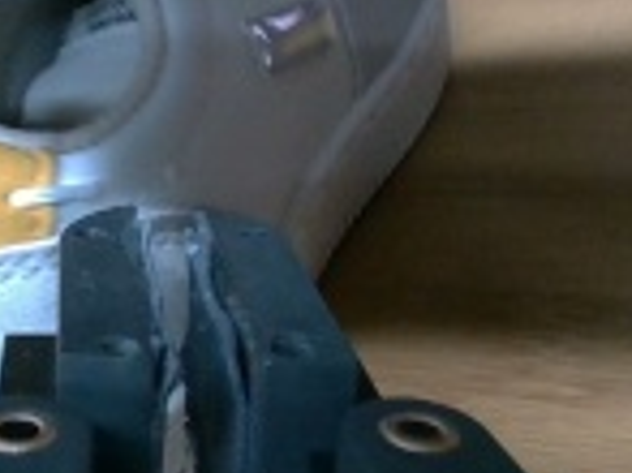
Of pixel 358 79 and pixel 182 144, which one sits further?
pixel 358 79

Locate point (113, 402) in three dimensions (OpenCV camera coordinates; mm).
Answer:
(-15, 13, 71)

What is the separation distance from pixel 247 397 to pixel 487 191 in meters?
0.102

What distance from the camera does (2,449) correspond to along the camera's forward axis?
2.44 inches

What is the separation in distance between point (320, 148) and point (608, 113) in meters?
0.058

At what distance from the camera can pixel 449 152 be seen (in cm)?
18.1

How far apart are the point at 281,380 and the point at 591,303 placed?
0.279 feet

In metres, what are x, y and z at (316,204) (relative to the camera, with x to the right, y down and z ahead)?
(-0.001, -0.005, 0.149)

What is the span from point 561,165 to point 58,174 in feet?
0.325

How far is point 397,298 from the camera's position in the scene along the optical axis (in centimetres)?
15.7

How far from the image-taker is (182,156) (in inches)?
4.79

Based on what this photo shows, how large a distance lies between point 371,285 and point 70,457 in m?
0.101

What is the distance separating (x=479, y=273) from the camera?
6.21 inches

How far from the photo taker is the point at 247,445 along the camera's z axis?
7.7 centimetres

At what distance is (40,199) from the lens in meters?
0.105

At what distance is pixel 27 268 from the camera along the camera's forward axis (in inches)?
3.94

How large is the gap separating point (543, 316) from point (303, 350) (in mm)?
79

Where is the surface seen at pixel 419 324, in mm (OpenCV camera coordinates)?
(15, 14, 153)

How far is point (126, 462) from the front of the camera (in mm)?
72
